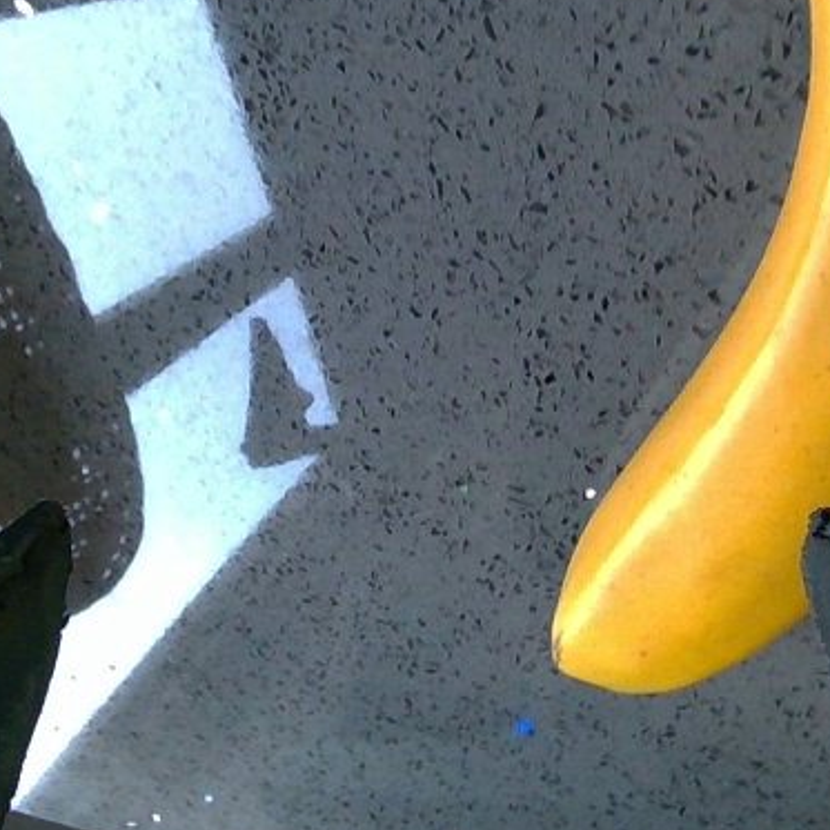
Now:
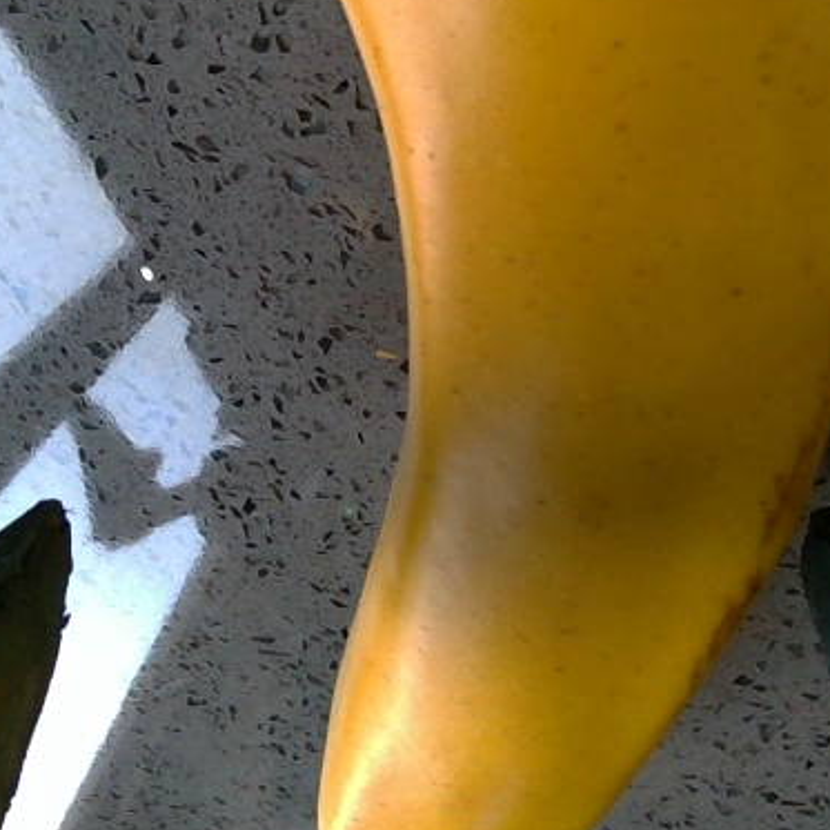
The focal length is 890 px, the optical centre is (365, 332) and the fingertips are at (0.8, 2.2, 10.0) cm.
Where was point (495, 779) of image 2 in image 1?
[745, 559]
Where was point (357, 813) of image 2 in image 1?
[614, 582]
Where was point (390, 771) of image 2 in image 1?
[660, 546]
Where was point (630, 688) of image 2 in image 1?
out of view
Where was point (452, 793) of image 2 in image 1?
[708, 566]
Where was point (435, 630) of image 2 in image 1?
[740, 436]
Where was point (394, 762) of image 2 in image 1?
[668, 539]
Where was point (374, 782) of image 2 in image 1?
[641, 556]
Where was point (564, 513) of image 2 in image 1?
out of view
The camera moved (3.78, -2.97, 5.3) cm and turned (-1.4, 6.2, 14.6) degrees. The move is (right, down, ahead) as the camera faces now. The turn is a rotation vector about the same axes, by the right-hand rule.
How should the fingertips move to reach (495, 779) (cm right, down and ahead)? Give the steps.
Match in image 1: (745, 559)
Lens distortion: small
Corrected for the turn = (745, 559) rotated by (1.4, -6.2, -14.6) degrees = (675, 441)
Disparity in y = 441 - 779 = -338 px
Pixels from centre = 441 - 332 = 109 px
Depth = (focal length × move down - pixels from centre × move ahead) / disparity = (890 × (-2.97) - 109 × 5.3) / (-338) = (-2643.3 - 577.7) / (-338) = -3221 / (-338) = 9.5 cm
Right of the camera = (x - centre x) × depth / focal length = (495 - 365) × 9.5 / 890 = 1.4 cm
Down from the camera = (y - centre y) × depth / focal length = (779 - 332) × 9.5 / 890 = 4.8 cm
From the fingertips = (right, down, depth) - fingertips = (1.4, 4.8, 9.5) - (0.8, 2.2, 10.0) = (0.6, 2.6, -0.5) cm
Between the fingers? no
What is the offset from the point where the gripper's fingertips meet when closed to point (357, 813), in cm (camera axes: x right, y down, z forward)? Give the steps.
Match in image 1: (614, 582)
Lens distortion: small
Corrected for the turn = (614, 582) rotated by (1.4, -6.2, -14.6) degrees = (563, 496)
Disparity in y = 496 - 813 = -317 px
Pixels from centre = 496 - 332 = 164 px
Depth = (focal length × move down - pixels from centre × move ahead) / disparity = (890 × (-2.97) - 164 × 5.3) / (-317) = (-2643.3 - 869.2) / (-317) = -3512.5 / (-317) = 11.1 cm
Right of the camera = (x - centre x) × depth / focal length = (357 - 365) × 11.1 / 890 = -0.1 cm
Down from the camera = (y - centre y) × depth / focal length = (813 - 332) × 11.1 / 890 = 6.0 cm
From the fingertips = (right, down, depth) - fingertips = (-0.1, 6.0, 11.1) - (0.8, 2.2, 10.0) = (-0.9, 3.8, 1.1) cm
Between the fingers? no
